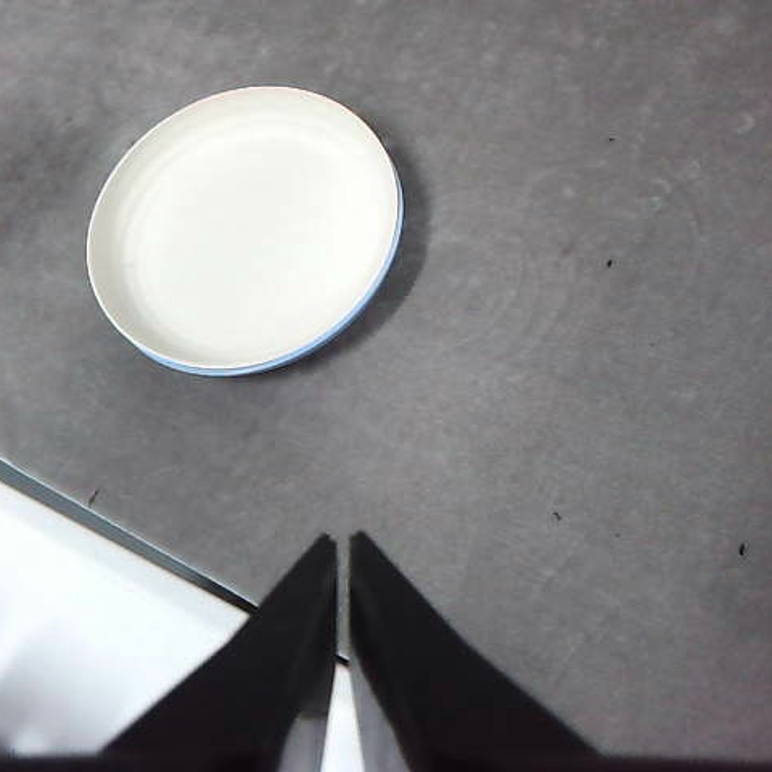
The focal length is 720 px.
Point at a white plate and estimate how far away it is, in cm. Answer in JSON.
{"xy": [246, 224], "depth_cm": 47.9}
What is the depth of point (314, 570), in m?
0.11
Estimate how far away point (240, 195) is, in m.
0.49
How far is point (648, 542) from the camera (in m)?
0.34
